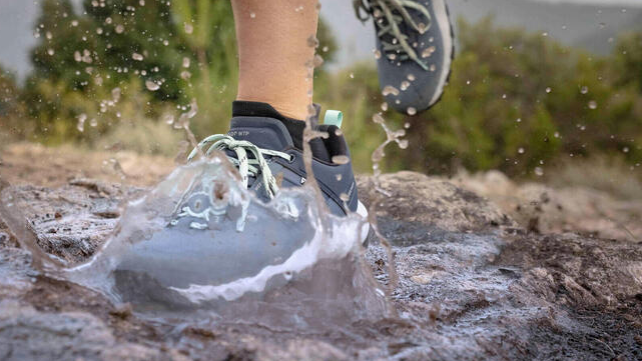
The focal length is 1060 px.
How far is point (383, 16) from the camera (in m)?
1.31
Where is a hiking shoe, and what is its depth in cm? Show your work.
Location: (246, 216)
Edges: (120, 296), (349, 152)
Apparent span = sqrt((349 - 120)^2 + (296 - 152)^2) = 271 px
Physical span ≈ 22.5 cm
Distance = focal length * physical span / apparent span = 1060 * 22.5 / 271 = 88.0 cm
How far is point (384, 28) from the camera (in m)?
1.32
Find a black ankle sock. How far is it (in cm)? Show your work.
Location: (286, 121)
Edges: (233, 100), (330, 156)
Apparent span = sqrt((330 - 233)^2 + (156 - 100)^2) = 112 px
Physical span ≈ 10.0 cm
Distance = focal length * physical span / apparent span = 1060 * 10.0 / 112 = 94.6 cm
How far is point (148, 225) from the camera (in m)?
0.88
